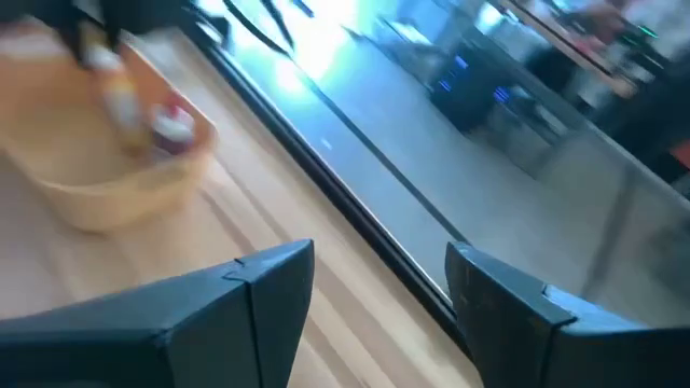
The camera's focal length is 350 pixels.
The gripper lines up with the yellow tray at 106,189 by moving to the left.
In image terms, the vertical direction the yellow tray at 106,189 must move to reach the bottle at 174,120 is up.
Best lateral move for the gripper to clear the bottle: right.
